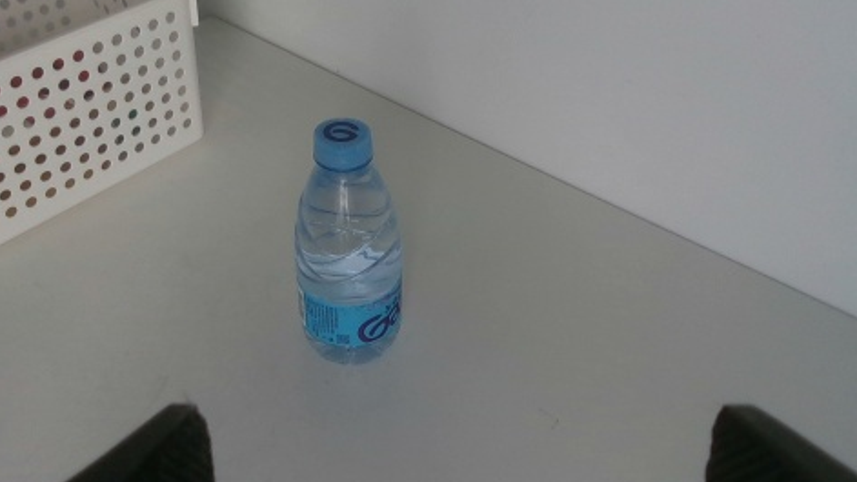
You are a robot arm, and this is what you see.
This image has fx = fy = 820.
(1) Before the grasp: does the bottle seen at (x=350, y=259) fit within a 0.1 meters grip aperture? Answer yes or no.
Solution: yes
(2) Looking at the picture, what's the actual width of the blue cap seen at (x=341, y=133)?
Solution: 0.030 meters
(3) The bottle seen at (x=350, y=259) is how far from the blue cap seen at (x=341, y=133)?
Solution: 0.072 meters
